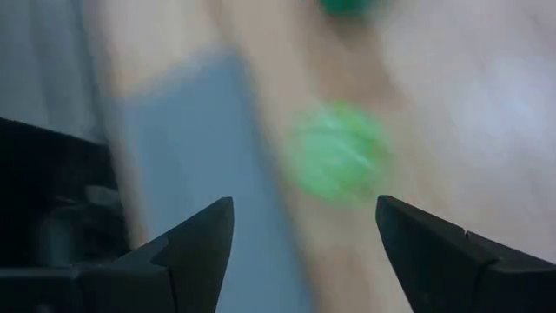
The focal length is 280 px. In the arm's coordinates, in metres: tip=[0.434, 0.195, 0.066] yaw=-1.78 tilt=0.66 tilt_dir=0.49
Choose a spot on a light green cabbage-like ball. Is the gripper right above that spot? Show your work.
Light green cabbage-like ball: pixel (338, 152)
Where the gripper would land: (348, 201)
Offset right in the image ≈ 0.001 m
Offset up in the image ≈ 0.027 m
Image right, in the arm's axes = (cos(yaw), sin(yaw)) = (cos(-1.78), sin(-1.78)) = (-0.208, -0.978)
Image up, in the arm's axes = (-sin(yaw), cos(yaw)) = (0.978, -0.208)
Move = offset right × image right + offset up × image up = 0.001 × (-0.208, -0.978) + 0.027 × (0.978, -0.208) = (0.026, -0.007) m
Target = tip + move = (0.434, 0.195) + (0.026, -0.007) = (0.460, 0.188) m
Distance to move = √(0.026² + (-0.007)²) = 0.027 m
Lined up (within 0.02 m)? 0.027 ≥ 0.02, so no
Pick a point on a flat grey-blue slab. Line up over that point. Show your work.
Flat grey-blue slab: pixel (182, 174)
Where the gripper would land: (348, 201)
Offset right in the image ≈ -0.119 m
Offset up in the image ≈ 0.020 m
Image right, in the arm's axes = (cos(yaw), sin(yaw)) = (cos(-1.78), sin(-1.78)) = (-0.208, -0.978)
Image up, in the arm's axes = (-sin(yaw), cos(yaw)) = (0.978, -0.208)
Move = offset right × image right + offset up × image up = -0.119 × (-0.208, -0.978) + 0.020 × (0.978, -0.208) = (0.044, 0.112) m
Target = tip + move = (0.434, 0.195) + (0.044, 0.112) = (0.478, 0.307) m
Distance to move = √(0.044² + 0.112²) = 0.120 m
Lined up before moving (within 0.02 m)? 0.120 ≥ 0.02, so no
